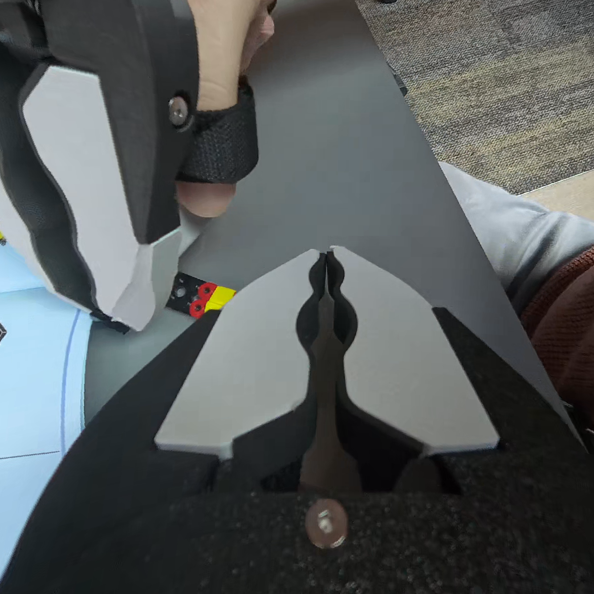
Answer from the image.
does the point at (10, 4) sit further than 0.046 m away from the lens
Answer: yes
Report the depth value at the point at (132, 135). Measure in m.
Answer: 0.079 m
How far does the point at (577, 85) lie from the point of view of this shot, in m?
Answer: 0.969 m
